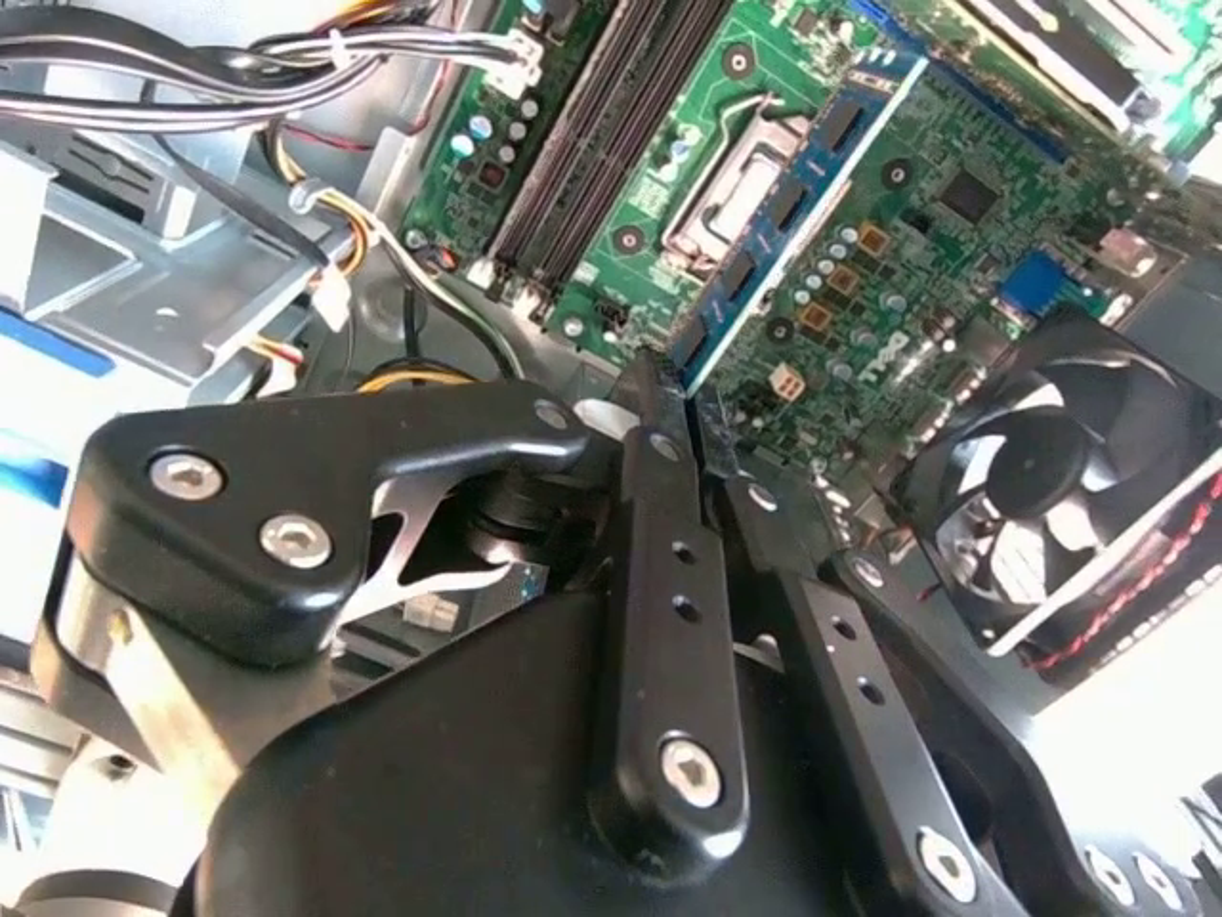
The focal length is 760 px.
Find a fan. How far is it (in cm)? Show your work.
Position in the image: (1041, 480)
Endpoints: (951, 598), (1164, 369)
Size in the image = sqrt((1164 - 951)**2 + (598 - 369)**2) = 313 px
Actual size ~ 9.4 cm
Depth = focal length * actual size / size in the image = 760 * 9.4 / 313 = 22.8 cm
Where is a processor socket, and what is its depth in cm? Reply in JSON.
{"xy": [736, 161], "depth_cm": 28.1}
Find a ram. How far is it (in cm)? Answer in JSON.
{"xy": [787, 237], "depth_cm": 15.3}
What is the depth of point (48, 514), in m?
0.18
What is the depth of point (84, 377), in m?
0.16
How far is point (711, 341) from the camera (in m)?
0.16
